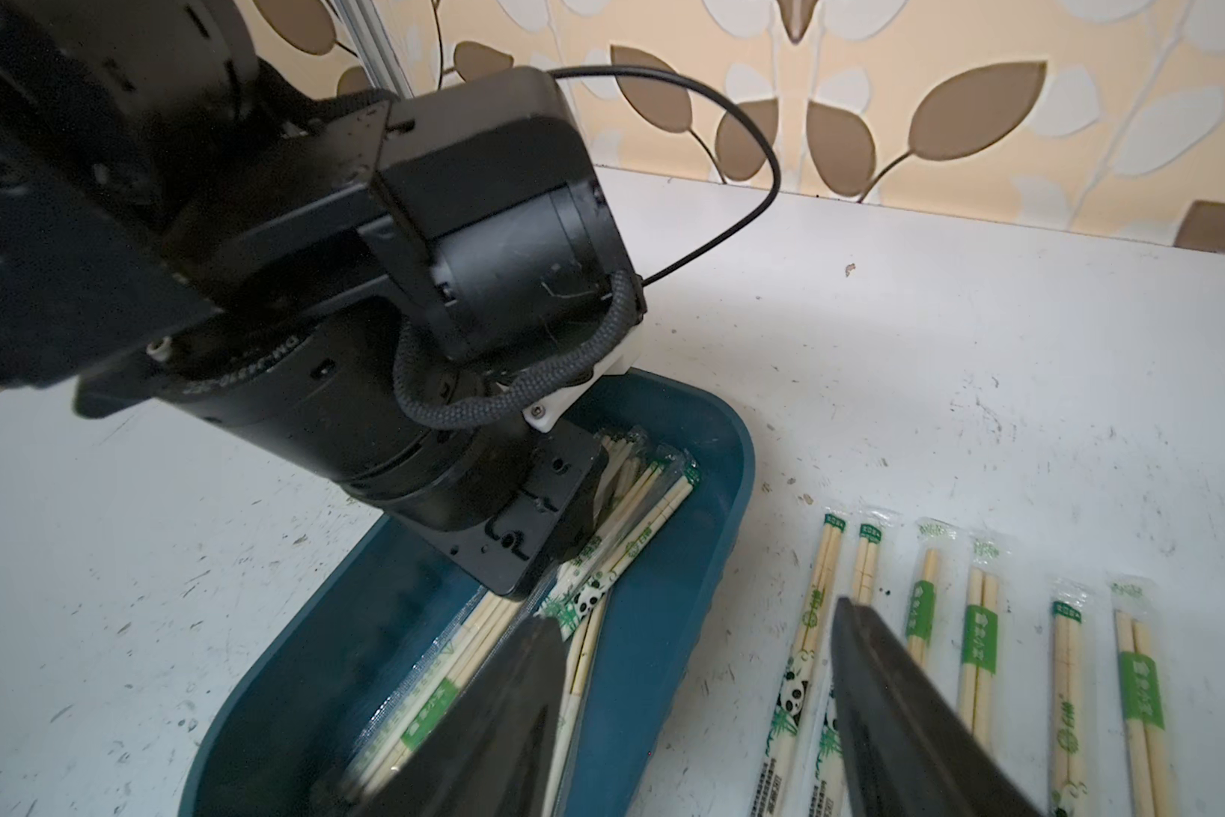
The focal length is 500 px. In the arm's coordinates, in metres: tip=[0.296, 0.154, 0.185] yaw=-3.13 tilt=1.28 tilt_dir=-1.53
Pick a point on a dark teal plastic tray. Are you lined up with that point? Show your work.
Dark teal plastic tray: at (289, 721)
Where the gripper would land if lowered vertically: (733, 805)
Error right in the image ≈ -0.195 m
Error up in the image ≈ 0.024 m
Image right, in the arm's axes = (cos(yaw), sin(yaw)) = (cos(-3.13), sin(-3.13)) = (-1.000, -0.012)
Image up, in the arm's axes = (-sin(yaw), cos(yaw)) = (0.012, -1.000)
Move = error right · image right + error up · image up = -0.195 · (-1.000, -0.012) + 0.024 · (0.012, -1.000) = (0.195, -0.022) m
Target = tip + move = (0.296, 0.154) + (0.195, -0.022) = (0.491, 0.132) m
Distance to move = √(0.195² + (-0.022)²) = 0.196 m
Lined up (within 0.02 m)? 0.196 ≥ 0.02, so no
